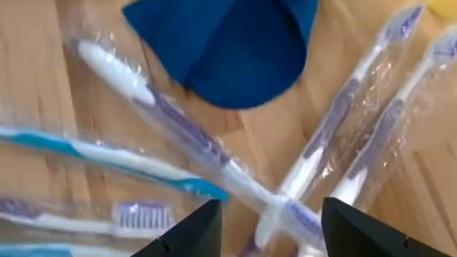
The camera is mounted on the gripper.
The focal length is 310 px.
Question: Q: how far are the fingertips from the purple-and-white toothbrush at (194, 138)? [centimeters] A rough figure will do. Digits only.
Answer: 8

